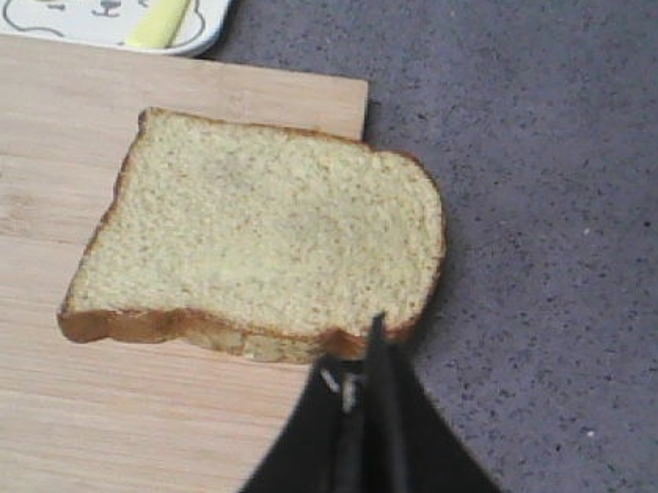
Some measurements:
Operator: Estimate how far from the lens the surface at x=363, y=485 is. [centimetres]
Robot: 9.6
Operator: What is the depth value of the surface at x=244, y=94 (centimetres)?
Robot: 39.5
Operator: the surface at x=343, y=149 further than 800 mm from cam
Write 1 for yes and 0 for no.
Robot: 0
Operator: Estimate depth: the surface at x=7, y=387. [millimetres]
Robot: 291
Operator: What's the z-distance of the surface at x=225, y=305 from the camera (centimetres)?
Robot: 29.7
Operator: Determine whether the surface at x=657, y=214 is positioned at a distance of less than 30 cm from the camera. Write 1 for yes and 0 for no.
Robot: 0
